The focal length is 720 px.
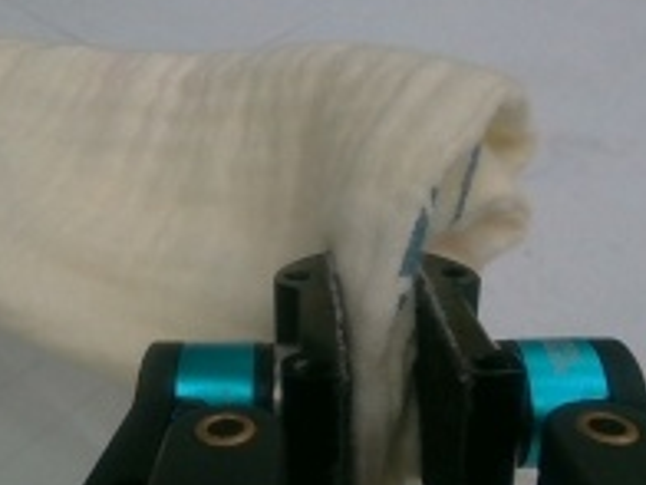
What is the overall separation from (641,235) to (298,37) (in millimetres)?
168

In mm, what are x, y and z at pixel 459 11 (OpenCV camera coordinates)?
(63, -107, 343)

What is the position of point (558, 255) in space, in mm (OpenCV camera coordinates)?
(73, 4, 224)

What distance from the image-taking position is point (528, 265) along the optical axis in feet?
0.724

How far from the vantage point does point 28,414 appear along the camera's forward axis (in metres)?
0.176

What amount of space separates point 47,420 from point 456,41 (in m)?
0.235

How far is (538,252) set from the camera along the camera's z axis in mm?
225

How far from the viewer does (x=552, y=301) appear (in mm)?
210

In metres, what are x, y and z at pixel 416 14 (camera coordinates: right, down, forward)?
(0.043, -0.105, 0.340)

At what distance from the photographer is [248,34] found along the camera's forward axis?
322 millimetres

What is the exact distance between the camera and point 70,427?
0.568 feet

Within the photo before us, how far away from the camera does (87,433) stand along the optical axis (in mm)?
172

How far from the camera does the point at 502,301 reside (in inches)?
8.24

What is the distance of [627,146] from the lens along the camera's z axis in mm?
268
